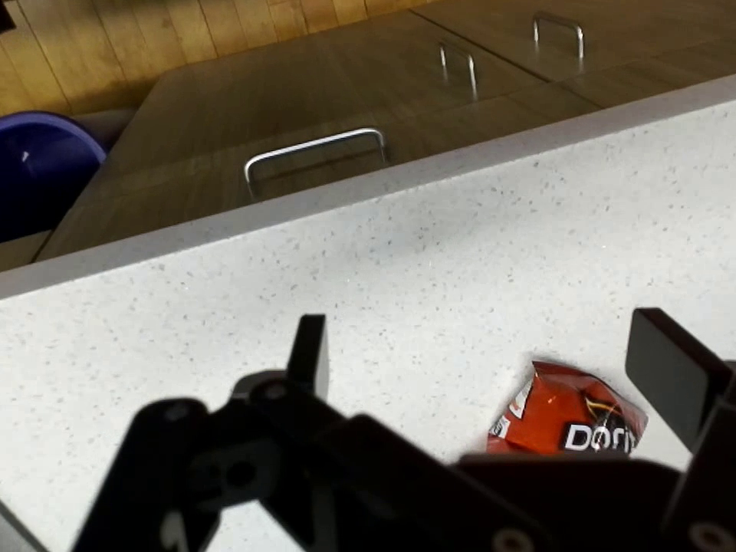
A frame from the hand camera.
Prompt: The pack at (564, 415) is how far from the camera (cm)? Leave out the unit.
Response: 37.0

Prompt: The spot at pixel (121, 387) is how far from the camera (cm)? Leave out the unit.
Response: 34.0

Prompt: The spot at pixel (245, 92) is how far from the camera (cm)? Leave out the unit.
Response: 73.1

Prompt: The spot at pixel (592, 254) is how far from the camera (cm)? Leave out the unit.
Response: 34.9

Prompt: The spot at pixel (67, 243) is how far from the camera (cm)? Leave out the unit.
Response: 41.8

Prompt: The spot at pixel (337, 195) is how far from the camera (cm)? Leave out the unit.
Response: 31.4

